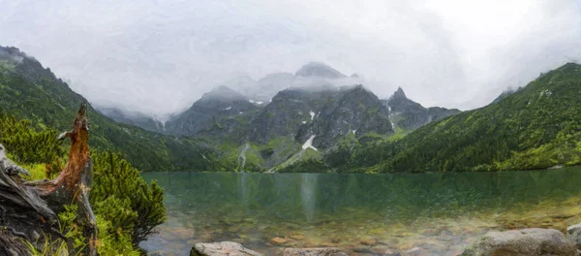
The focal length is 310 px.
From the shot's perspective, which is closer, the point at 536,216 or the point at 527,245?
the point at 527,245

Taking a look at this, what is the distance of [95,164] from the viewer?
17938mm

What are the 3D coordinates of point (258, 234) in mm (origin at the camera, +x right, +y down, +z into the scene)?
(-3305, 10803, 31688)

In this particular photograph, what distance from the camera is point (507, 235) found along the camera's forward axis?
58.1 feet

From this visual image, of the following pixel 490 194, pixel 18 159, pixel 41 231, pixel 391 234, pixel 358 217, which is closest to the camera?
pixel 41 231

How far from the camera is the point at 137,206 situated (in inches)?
727

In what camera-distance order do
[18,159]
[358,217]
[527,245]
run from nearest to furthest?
[527,245]
[18,159]
[358,217]

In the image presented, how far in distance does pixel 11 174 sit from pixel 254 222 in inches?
1266

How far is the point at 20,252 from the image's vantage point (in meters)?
6.92

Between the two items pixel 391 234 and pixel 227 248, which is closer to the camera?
pixel 227 248

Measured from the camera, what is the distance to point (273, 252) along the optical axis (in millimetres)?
25562

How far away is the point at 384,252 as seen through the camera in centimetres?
2531

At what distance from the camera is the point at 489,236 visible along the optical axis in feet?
58.9

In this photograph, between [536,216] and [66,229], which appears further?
[536,216]

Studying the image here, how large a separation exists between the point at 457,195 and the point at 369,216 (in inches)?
1207

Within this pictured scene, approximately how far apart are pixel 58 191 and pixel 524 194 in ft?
217

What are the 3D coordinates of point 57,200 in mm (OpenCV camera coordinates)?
(-6335, 1962, 8461)

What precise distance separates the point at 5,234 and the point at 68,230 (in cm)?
186

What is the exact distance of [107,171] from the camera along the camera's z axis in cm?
1800

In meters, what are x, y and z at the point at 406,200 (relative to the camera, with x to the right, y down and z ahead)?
(21.67, 13.51, 58.25)

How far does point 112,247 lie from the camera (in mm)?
13750

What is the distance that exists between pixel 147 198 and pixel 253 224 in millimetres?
19665

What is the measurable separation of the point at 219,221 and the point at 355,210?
20345mm
